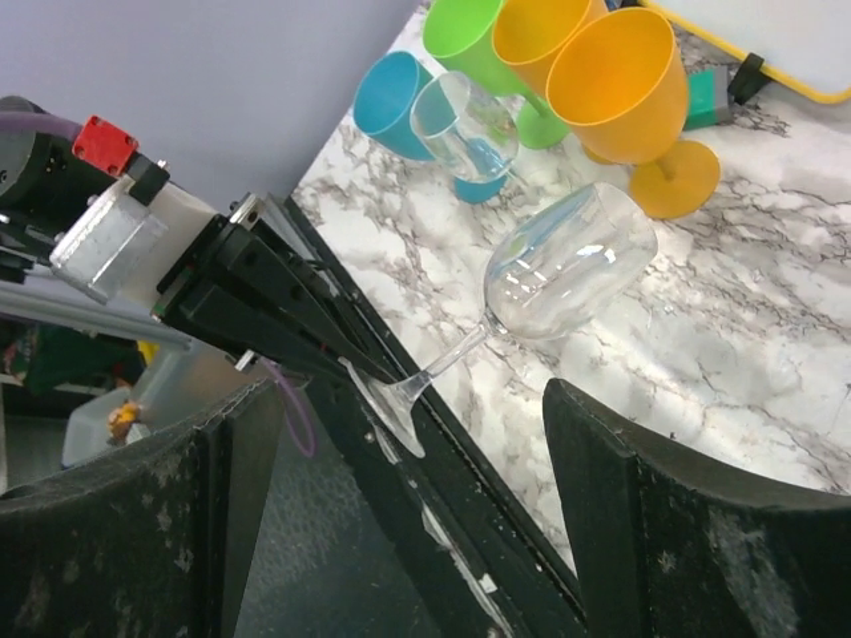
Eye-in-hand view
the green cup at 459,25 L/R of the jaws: right
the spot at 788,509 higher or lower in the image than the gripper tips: lower
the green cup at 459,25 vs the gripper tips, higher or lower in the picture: higher
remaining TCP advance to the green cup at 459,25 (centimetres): 44
